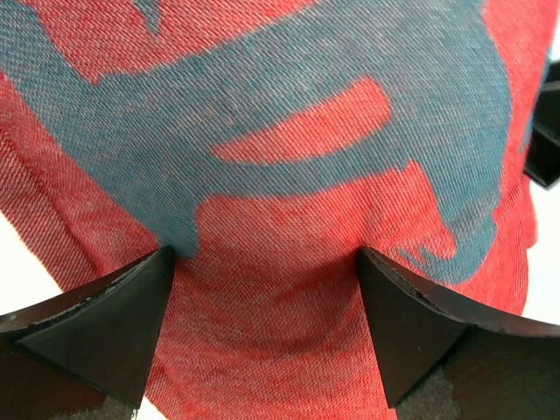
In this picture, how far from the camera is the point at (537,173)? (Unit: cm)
~22.3 cm
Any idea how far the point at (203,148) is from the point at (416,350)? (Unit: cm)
~9.6 cm
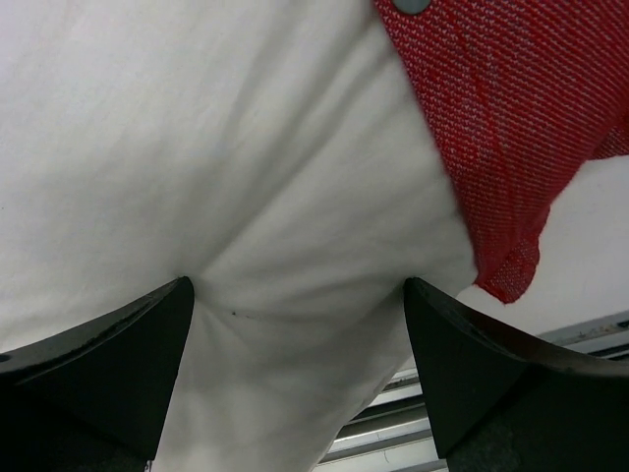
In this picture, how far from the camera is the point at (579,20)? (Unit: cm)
~12.4 cm
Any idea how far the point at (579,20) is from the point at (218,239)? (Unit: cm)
~14.2 cm
